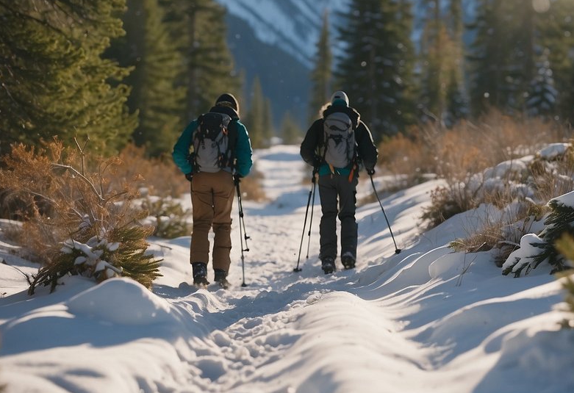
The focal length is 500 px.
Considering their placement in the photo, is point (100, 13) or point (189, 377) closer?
point (189, 377)

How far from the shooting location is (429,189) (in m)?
10.7

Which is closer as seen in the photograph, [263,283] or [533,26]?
[263,283]

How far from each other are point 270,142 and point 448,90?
1479 inches

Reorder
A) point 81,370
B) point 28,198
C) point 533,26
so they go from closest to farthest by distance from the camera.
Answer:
1. point 81,370
2. point 28,198
3. point 533,26

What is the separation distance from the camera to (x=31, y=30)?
7.72m

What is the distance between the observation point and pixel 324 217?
747cm

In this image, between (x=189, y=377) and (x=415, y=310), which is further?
(x=415, y=310)

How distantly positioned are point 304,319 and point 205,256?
240cm

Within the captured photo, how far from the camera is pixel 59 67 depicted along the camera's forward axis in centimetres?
765

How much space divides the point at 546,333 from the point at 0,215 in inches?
316

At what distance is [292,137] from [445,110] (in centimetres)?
4007

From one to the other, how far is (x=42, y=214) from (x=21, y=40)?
103 inches

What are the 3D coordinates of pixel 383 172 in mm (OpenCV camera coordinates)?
(3425, -870, 17784)

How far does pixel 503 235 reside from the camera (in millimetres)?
5412

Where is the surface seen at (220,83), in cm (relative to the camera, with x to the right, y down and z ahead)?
(-404, -688, 3039)

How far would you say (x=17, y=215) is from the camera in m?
8.17

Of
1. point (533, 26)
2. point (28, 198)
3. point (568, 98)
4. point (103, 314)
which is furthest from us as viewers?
point (533, 26)

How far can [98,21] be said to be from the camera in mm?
8266

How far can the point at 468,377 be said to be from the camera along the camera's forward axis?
2.89 m

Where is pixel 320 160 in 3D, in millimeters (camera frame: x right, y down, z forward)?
(490, -534, 7382)

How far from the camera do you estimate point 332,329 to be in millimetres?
3924

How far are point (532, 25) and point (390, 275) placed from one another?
87.6 feet
